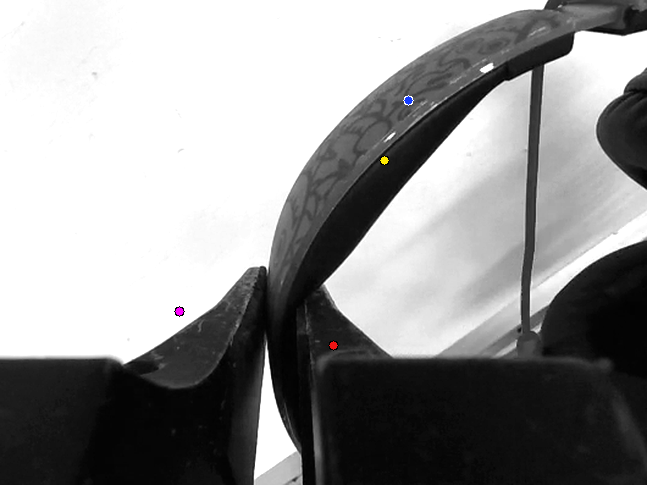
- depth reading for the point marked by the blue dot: 10 cm.
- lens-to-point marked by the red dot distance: 9 cm.
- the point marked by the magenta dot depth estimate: 28 cm.
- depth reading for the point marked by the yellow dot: 10 cm.
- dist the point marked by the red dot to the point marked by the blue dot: 5 cm.
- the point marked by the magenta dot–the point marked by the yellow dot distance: 21 cm.
